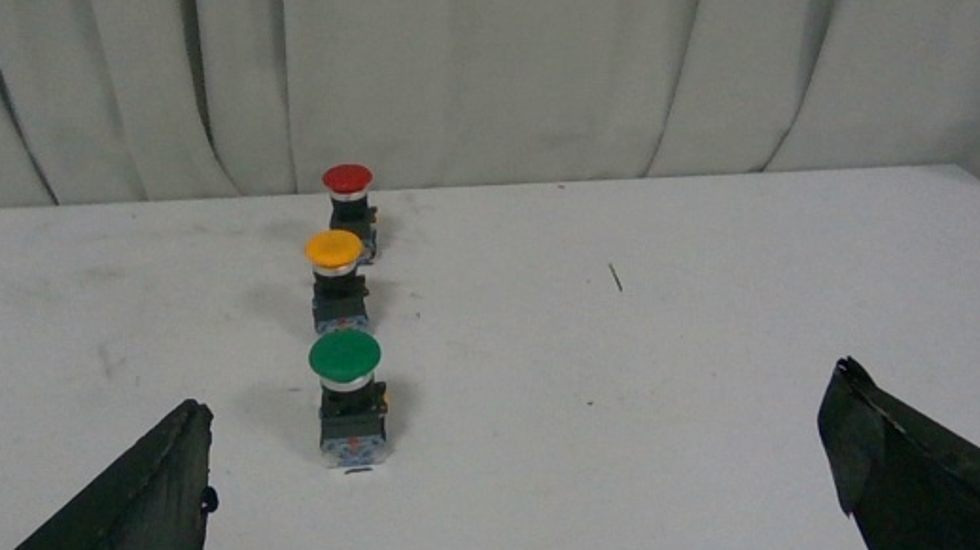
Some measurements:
**Zoomed in at the top of this image and scrolling down, which of the green button at [343, 356] or the red-capped button at [343, 178] comes into view first?**
the red-capped button

**Using screen coordinates where y increases downward, is the dy needed to move a cursor from the yellow cap at [335, 248] to the green button at [343, 356] negative or positive?**
positive

